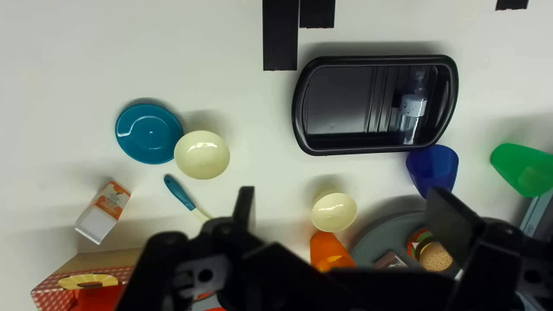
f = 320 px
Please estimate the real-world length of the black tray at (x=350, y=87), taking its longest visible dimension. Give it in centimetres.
25.4 centimetres
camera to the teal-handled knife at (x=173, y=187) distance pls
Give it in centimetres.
52.2 centimetres
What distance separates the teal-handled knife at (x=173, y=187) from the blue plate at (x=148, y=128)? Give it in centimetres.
10.6 centimetres
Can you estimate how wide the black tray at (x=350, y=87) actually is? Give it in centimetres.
15.2 centimetres
